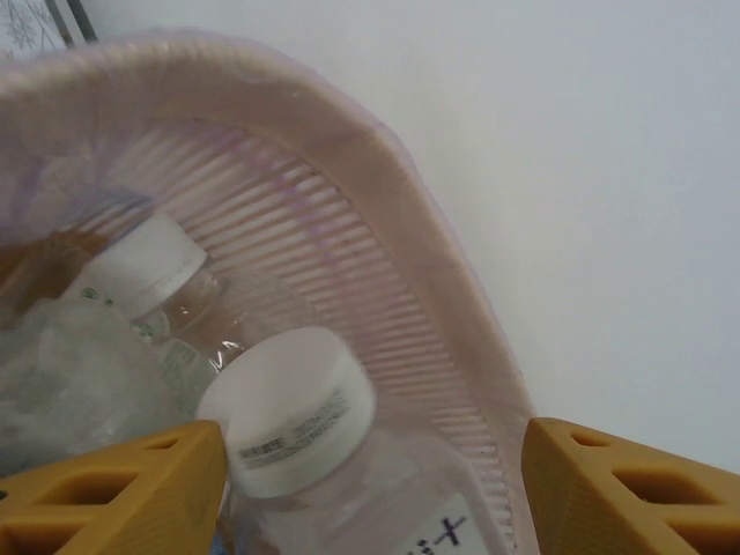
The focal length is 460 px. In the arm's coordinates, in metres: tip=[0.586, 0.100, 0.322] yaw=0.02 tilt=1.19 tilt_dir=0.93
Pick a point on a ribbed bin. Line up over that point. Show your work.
Ribbed bin: pixel (382, 266)
Spot straight below the gripper: (347, 442)
Gap right in the picture ~ 0.042 m
Gap up in the picture ~ 0.059 m
Picture right, in the arm's axes = (cos(yaw), sin(yaw)) = (cos(0.02), sin(0.02)) = (1.000, 0.020)
Picture up, in the arm's axes = (-sin(yaw), cos(yaw)) = (-0.020, 1.000)
Move = gap right * picture right + gap up * picture up = 0.042 * (1.000, 0.020) + 0.059 * (-0.020, 1.000) = (0.041, 0.060) m
New position = tip + move = (0.586, 0.100) + (0.041, 0.060) = (0.627, 0.160) m
Length of the move = sqrt(0.041**2 + 0.060**2) = 0.073 m
Lined up before moving (within 0.02 m)? 0.073 >= 0.02, so no
